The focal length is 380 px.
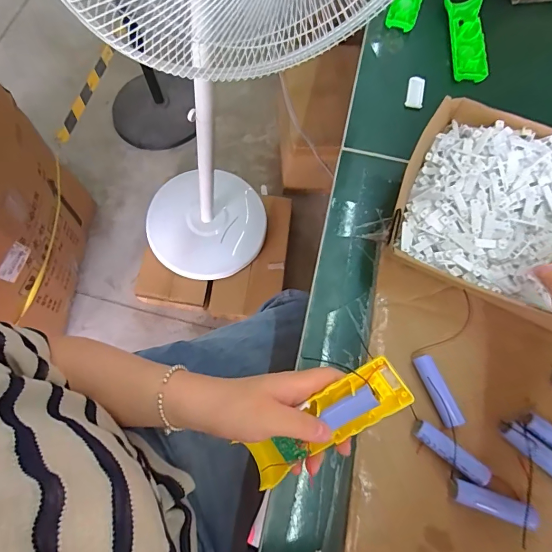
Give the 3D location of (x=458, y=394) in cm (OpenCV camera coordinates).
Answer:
(17.7, 11.4, 40.7)

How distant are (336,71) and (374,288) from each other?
83.5 cm

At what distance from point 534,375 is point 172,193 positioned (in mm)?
992

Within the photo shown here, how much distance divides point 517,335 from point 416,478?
0.179m

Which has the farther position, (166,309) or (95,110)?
(95,110)

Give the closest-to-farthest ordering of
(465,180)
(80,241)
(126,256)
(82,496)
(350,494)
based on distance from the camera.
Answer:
(82,496), (350,494), (465,180), (80,241), (126,256)

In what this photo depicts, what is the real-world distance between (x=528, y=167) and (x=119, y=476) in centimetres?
49.5

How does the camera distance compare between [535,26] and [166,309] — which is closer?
[535,26]

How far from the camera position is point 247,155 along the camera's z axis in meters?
1.319

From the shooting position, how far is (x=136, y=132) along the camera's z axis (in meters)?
1.291

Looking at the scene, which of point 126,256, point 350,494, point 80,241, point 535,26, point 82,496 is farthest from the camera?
point 126,256

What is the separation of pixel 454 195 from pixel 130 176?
3.705ft

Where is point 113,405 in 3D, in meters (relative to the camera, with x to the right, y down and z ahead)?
(-0.162, 0.126, 0.371)

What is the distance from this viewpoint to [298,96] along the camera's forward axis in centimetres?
109.3

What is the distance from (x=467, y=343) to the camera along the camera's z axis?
42.0cm

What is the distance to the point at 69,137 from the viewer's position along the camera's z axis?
50.43 inches

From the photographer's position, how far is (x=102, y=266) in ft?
3.759

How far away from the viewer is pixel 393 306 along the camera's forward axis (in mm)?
438

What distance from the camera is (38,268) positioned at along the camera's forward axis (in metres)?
0.840

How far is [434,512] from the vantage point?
15.00 inches

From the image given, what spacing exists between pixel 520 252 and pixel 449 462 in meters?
0.225

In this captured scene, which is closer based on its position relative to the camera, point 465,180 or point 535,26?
point 465,180

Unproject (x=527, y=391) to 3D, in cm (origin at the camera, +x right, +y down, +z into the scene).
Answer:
(24.5, 11.1, 41.5)
